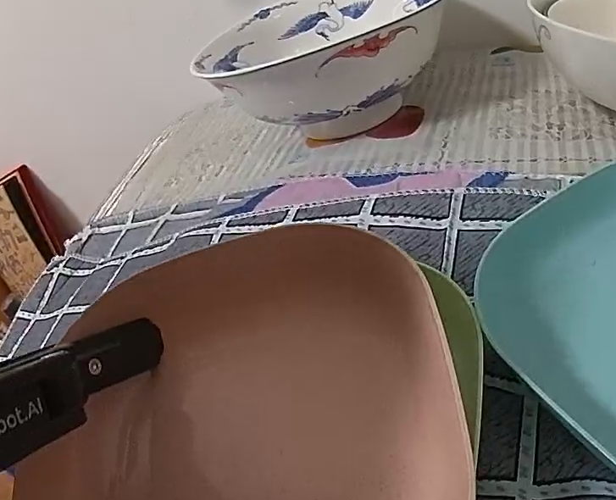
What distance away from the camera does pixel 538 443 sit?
14.6 centimetres

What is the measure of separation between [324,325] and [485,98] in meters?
0.239

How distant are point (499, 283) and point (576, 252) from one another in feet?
0.135

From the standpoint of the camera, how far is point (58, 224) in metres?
0.723

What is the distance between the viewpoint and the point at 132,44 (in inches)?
19.91

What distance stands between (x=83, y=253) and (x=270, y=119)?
172 millimetres

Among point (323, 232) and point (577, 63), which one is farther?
point (577, 63)

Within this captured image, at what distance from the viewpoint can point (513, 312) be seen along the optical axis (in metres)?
0.173

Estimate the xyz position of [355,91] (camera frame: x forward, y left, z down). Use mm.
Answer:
(302, -24, -95)

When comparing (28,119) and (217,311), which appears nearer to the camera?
(217,311)

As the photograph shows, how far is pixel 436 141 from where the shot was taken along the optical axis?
12.09 inches

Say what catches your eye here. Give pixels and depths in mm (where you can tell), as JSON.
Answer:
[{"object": "green plate", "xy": [463, 341]}, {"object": "pink plate", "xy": [252, 445], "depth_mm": 158}]

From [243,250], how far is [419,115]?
0.682 ft

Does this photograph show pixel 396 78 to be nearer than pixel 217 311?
No

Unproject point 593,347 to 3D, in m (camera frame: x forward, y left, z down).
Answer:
(0.160, -0.099, 0.031)

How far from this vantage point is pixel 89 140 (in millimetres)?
608

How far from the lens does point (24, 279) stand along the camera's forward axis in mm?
732

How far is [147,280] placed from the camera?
0.187 metres
